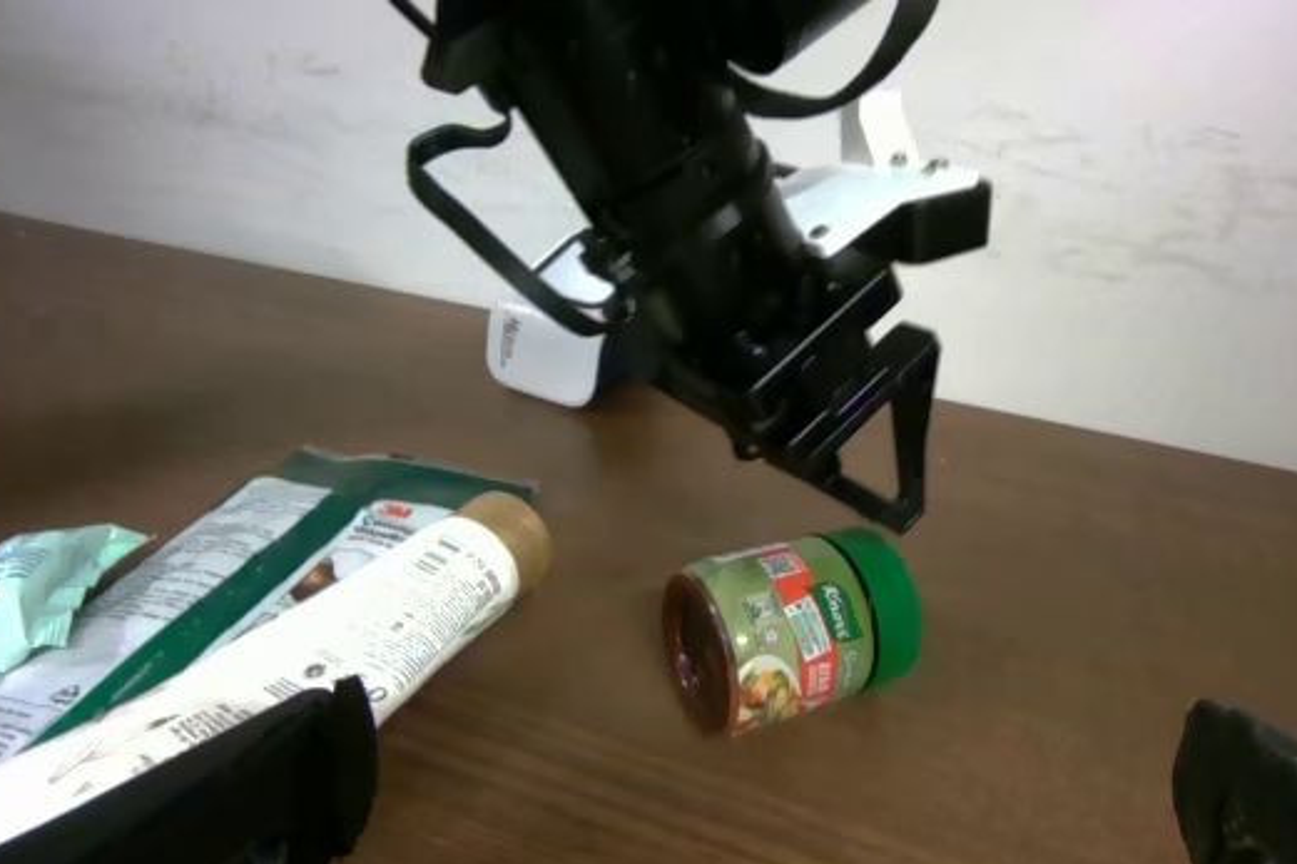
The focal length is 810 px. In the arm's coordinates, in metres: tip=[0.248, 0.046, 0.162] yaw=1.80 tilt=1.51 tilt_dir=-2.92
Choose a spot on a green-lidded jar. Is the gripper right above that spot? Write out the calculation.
Green-lidded jar: pixel (792, 618)
Spot straight below the gripper: below the image
Gap right in the image ≈ 0.024 m
Gap up in the image ≈ 0.163 m
Image right, in the arm's axes = (cos(yaw), sin(yaw)) = (cos(1.80), sin(1.80)) = (-0.227, 0.974)
Image up, in the arm's axes = (-sin(yaw), cos(yaw)) = (-0.974, -0.227)
Move = gap right × image right + gap up × image up = 0.024 × (-0.227, 0.974) + 0.163 × (-0.974, -0.227) = (-0.164, -0.014) m
New position = tip + move = (0.248, 0.046) + (-0.164, -0.014) = (0.084, 0.032) m
Length of the move = √((-0.164)² + (-0.014)²) = 0.165 m
Lined up (within 0.02 m)? 0.165 ≥ 0.02, so no
